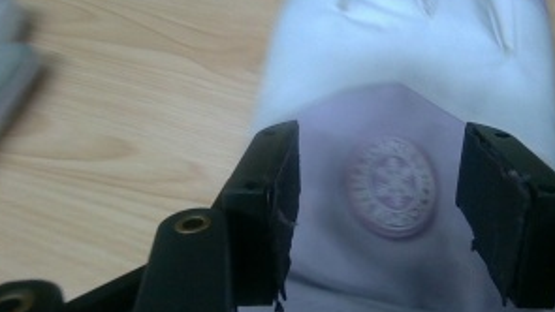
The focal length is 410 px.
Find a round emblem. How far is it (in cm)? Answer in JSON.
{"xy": [392, 188], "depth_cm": 11.0}
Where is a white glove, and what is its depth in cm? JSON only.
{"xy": [411, 53], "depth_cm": 13.5}
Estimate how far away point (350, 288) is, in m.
0.09
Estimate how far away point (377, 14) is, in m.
0.14
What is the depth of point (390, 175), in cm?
11.1
